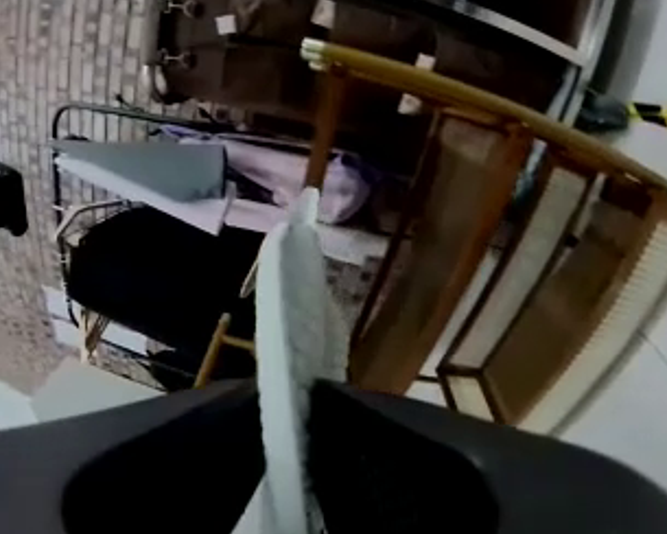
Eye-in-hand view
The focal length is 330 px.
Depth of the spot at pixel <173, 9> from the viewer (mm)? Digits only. 475
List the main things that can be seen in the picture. Gripper jaws, pale cloth, wooden frame, black cushion-like item, draped fabric, brick-patterned surface
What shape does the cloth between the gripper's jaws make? It makes a long, narrow strip that tapers to a point at the top.
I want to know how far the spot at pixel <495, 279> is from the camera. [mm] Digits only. 793
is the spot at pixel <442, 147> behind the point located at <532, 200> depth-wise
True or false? False
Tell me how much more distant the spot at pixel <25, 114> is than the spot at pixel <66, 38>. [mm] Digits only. 133
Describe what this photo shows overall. A gripper with dark jaws holds a pale piece of cloth in the foreground. Beyond it are a wooden frame with bars, a black seat or cushion, and some folded or draped fabric. A brick-patterned surface fills the upper left, and the view looks tilted.
